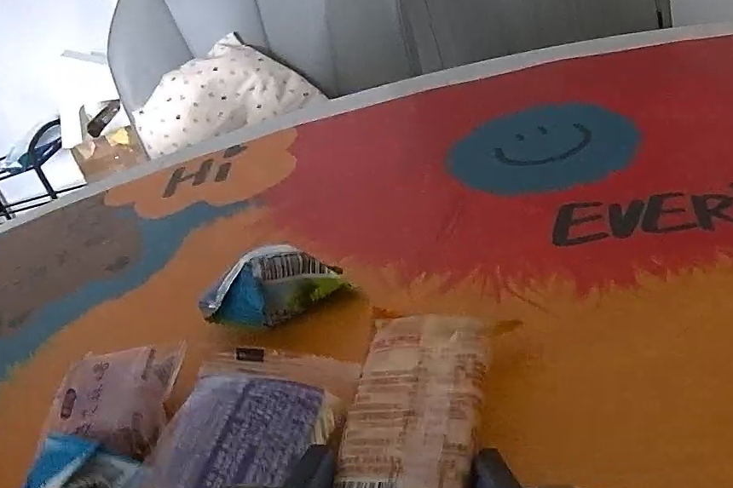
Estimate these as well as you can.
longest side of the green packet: 5 cm
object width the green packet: 3 cm
